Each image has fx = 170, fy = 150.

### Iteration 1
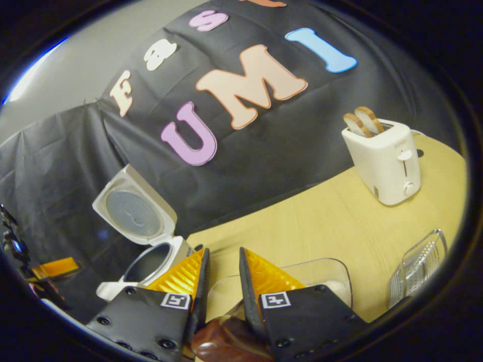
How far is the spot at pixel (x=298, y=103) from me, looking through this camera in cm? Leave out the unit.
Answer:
50.1
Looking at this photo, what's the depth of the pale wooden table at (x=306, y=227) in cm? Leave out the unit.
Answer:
39.0

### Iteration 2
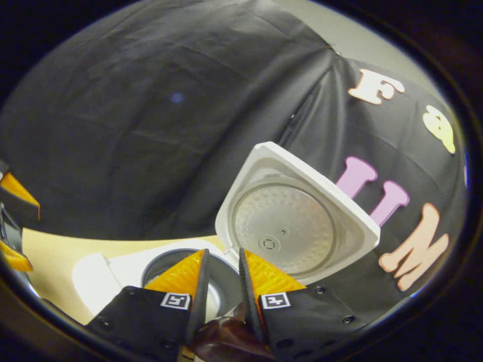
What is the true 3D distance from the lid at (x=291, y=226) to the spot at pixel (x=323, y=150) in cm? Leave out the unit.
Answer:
54.9
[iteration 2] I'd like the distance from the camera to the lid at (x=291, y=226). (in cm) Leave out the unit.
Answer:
21.3

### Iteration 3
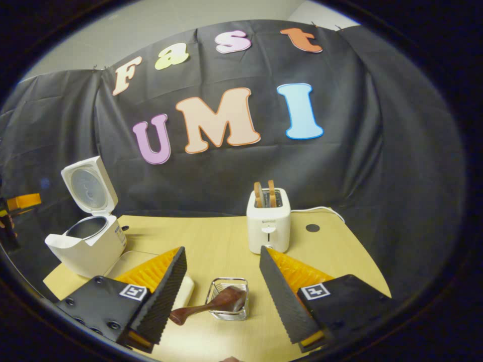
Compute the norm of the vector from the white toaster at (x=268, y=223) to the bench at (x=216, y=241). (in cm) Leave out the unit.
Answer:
24.3
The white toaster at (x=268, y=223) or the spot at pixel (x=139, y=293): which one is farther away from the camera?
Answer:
white toaster at (x=268, y=223)
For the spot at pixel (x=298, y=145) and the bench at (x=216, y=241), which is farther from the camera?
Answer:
spot at pixel (x=298, y=145)
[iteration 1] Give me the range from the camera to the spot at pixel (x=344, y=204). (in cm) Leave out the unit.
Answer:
36.9
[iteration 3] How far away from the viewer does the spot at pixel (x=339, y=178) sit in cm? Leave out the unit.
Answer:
64.3
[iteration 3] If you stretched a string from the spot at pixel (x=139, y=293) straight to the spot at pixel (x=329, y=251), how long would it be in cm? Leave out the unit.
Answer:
51.7
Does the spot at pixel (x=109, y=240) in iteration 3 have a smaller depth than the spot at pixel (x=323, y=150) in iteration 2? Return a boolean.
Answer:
True
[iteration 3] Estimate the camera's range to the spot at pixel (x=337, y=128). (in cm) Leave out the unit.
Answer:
59.7
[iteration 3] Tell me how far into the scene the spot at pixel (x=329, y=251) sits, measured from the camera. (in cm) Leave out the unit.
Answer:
40.5
